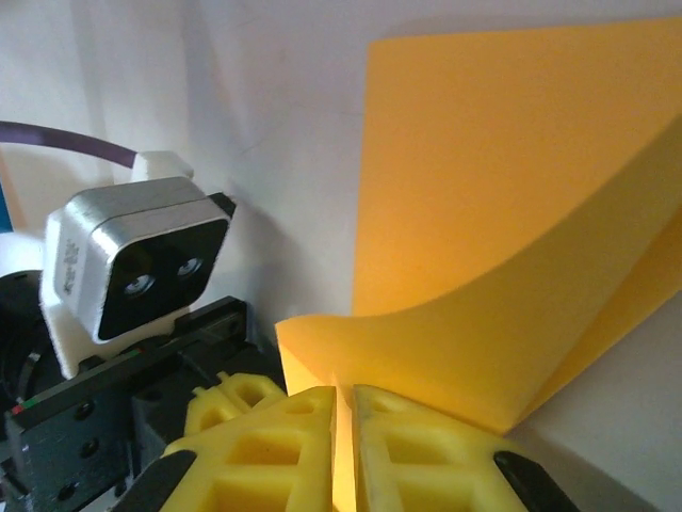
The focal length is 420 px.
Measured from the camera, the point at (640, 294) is 2.4 in away.
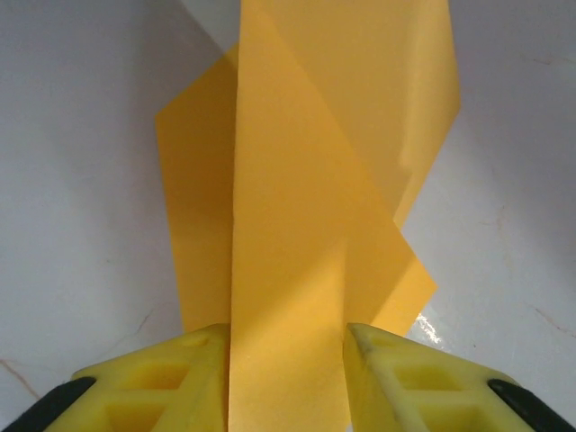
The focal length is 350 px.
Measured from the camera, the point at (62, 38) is 4.9 in away.
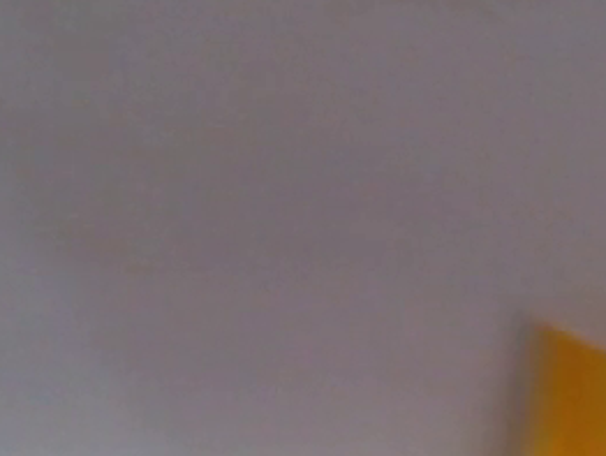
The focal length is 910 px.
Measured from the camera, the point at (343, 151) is 11.3 in away.
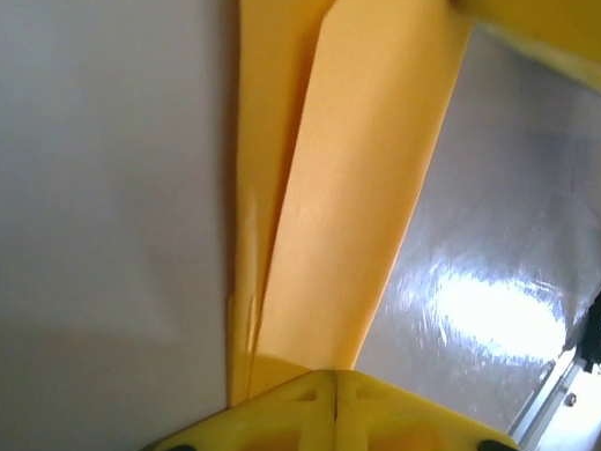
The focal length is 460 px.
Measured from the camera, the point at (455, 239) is 4.7 in away.
